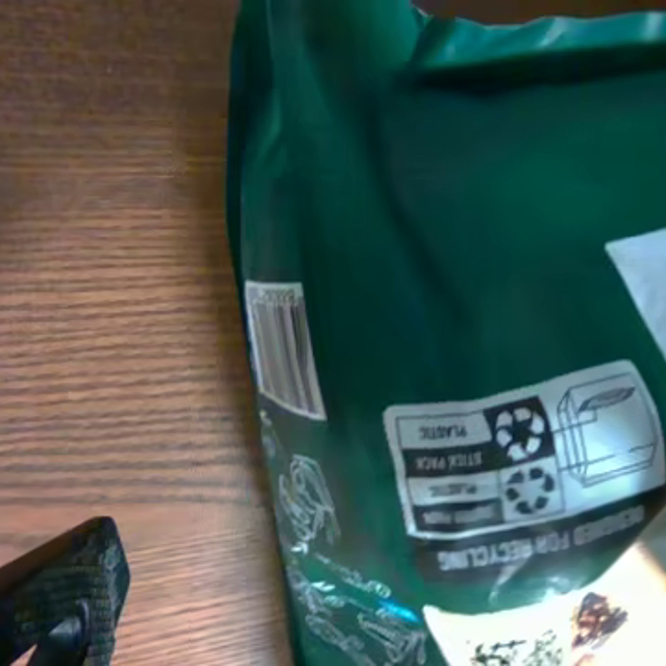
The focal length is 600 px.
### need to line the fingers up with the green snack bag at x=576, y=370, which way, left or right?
right

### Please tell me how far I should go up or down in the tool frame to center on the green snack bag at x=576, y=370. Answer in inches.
up: 1.0

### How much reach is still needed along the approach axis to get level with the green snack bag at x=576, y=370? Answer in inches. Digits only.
0.5

